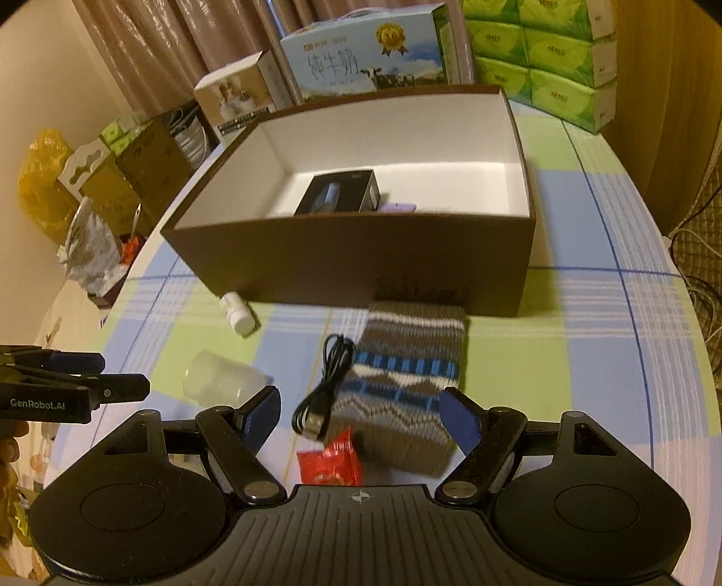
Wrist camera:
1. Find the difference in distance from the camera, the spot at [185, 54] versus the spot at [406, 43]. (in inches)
The spot at [185, 54] sits 25.5 in further back.
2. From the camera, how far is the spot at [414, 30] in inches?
13.9 in or so.
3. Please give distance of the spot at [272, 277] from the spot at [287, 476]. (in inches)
My estimate is 7.1 in.
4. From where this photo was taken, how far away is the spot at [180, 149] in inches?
Roughly 47.3 in.
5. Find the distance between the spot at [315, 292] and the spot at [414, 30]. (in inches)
Just about 16.0 in.
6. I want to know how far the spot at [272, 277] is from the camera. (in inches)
About 12.2 in from the camera.
